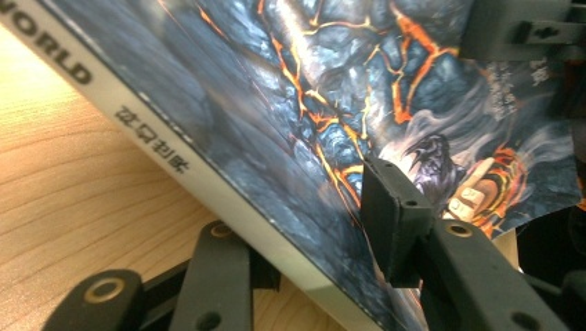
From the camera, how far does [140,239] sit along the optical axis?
121 millimetres

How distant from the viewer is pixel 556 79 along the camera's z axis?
0.457 feet

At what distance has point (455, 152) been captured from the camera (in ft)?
0.495

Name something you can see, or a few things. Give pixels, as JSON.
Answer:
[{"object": "cover", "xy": [277, 104]}]

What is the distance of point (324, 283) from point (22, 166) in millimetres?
122

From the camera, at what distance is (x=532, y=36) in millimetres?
118

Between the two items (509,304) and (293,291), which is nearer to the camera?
(509,304)

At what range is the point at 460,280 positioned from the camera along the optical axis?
55mm

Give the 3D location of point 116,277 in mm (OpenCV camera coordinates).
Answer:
(-35, 22, 59)

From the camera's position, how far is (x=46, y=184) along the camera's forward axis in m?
0.114

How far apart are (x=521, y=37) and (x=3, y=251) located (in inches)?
7.93

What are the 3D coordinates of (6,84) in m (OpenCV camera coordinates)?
(-0.126, -0.036, 0.131)

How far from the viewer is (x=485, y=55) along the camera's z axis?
12.1 centimetres

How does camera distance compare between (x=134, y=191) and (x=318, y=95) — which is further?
(x=134, y=191)

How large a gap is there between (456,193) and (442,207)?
0.010 m

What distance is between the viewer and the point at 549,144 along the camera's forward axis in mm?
152

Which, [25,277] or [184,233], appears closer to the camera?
[25,277]

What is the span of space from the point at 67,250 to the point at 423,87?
156 millimetres
